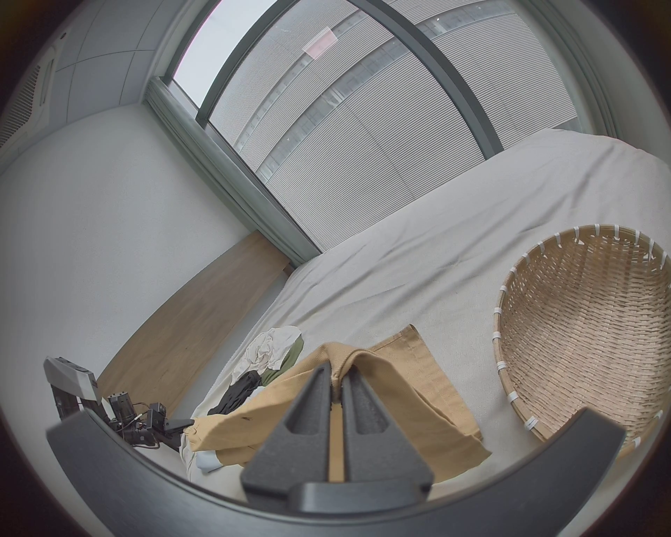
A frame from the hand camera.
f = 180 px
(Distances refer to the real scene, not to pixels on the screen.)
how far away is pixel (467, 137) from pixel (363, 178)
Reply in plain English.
The distance of pixel (363, 178) from pixel (467, 137) is about 679mm.
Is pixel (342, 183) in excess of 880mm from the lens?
Yes.
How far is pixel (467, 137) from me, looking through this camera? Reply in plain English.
In camera coordinates, pixel (467, 137) has a depth of 732mm.
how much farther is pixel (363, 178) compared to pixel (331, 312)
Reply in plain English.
Behind pixel (331, 312), at a greater camera distance, sits pixel (363, 178), by 484mm.
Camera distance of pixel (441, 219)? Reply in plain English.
The distance between the camera and pixel (441, 219) comes out to 557mm.
